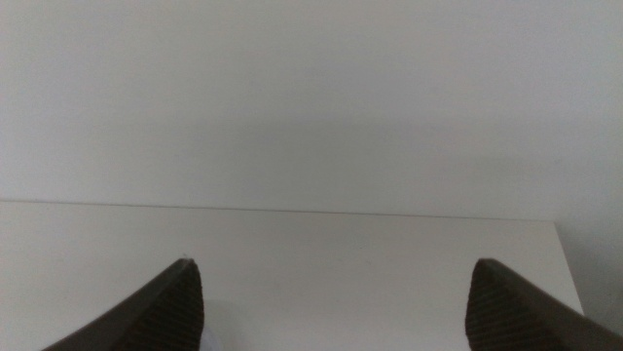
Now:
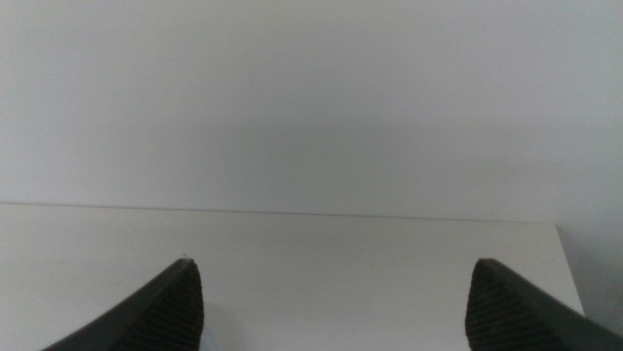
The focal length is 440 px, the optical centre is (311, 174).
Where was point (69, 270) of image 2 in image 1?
[68, 268]
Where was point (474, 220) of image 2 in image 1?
[474, 218]
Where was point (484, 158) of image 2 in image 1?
[484, 156]
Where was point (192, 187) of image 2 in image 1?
[191, 185]
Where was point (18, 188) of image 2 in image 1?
[15, 185]
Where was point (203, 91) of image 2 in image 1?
[202, 88]
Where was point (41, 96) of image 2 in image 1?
[38, 92]
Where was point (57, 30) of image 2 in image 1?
[55, 27]
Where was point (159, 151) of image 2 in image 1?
[157, 149]
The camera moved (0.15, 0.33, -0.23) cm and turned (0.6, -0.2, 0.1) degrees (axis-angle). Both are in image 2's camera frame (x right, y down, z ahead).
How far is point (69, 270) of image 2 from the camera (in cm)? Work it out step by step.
In image 1: (68, 268)
Lens distortion: small
Without the rotation = (68, 268) rotated by (-0.6, 0.2, -0.1) degrees = (70, 273)
Shift in y = 273 − 270 = 3 px, too small to triangulate
Depth ≈ 64.1 cm
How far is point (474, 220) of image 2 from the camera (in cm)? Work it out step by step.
In image 1: (474, 218)
Lens distortion: small
Without the rotation = (474, 218) rotated by (-0.6, 0.2, -0.1) degrees = (476, 222)
Shift in x = 476 − 474 = 2 px, too small to triangulate
Depth ≈ 67.1 cm
